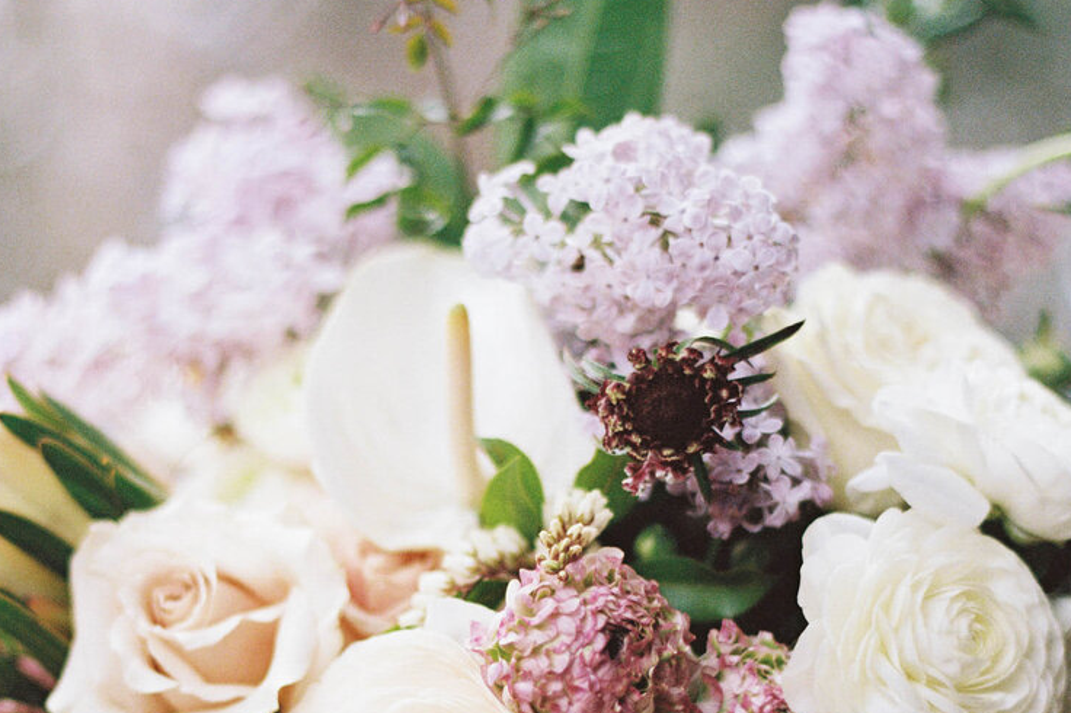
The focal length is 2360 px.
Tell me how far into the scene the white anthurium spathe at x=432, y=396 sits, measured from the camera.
Approx. 594 mm
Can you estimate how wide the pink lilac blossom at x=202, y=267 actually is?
Approx. 58 mm
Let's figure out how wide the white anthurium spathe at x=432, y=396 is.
Approx. 74 mm
